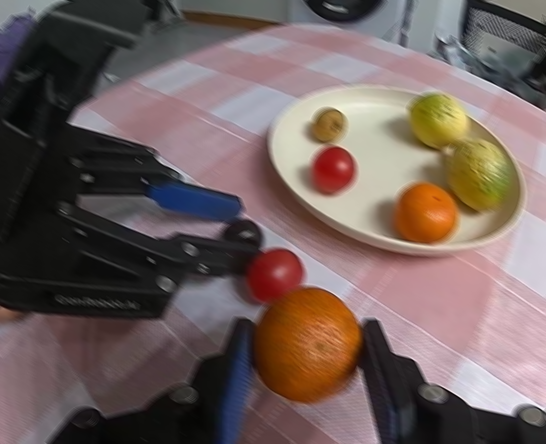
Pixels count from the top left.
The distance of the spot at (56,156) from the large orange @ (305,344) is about 146 mm.
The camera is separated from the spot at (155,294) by 124 mm.
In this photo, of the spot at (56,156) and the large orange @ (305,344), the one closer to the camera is the large orange @ (305,344).
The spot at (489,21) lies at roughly 1249 mm from the camera.
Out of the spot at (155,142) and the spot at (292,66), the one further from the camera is the spot at (292,66).
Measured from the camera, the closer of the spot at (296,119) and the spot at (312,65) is the spot at (296,119).
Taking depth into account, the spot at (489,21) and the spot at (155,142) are 1804 mm apart.
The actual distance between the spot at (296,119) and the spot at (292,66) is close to 166 mm.
